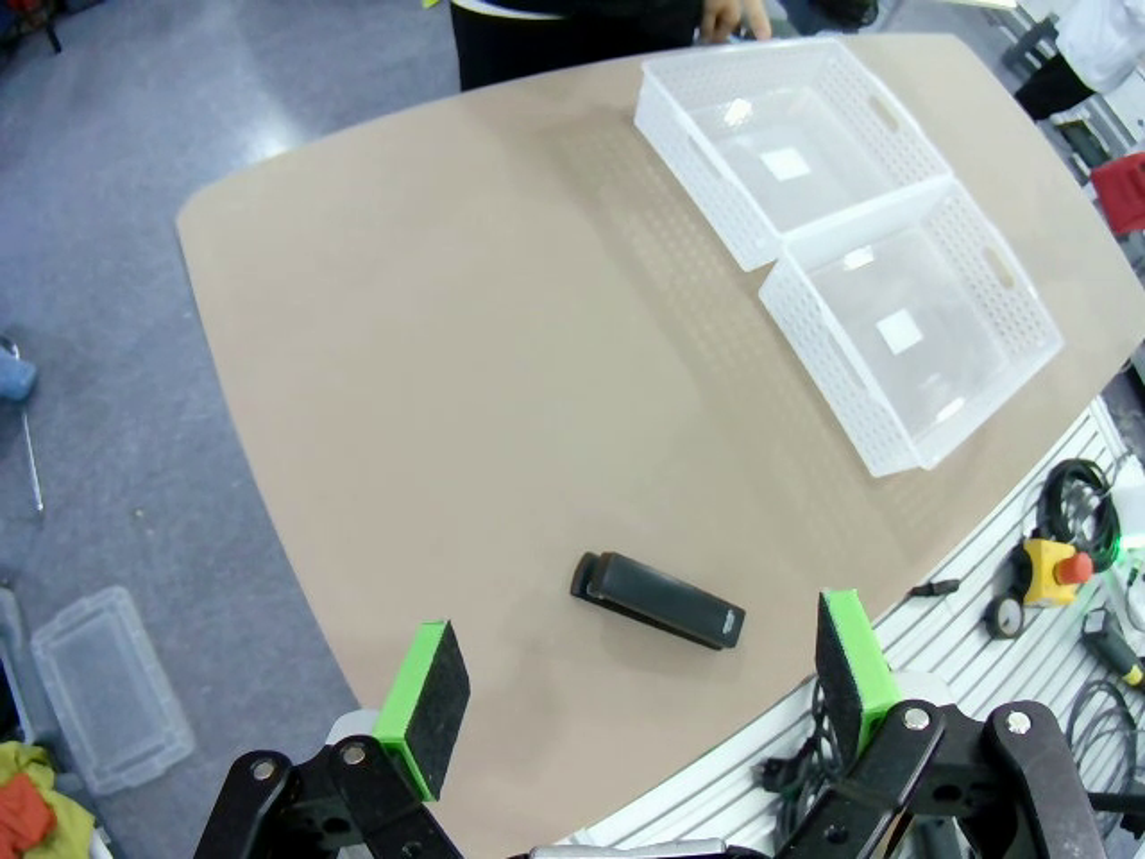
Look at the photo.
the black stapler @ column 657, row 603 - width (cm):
4
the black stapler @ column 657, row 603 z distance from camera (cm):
41
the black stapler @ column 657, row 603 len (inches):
5
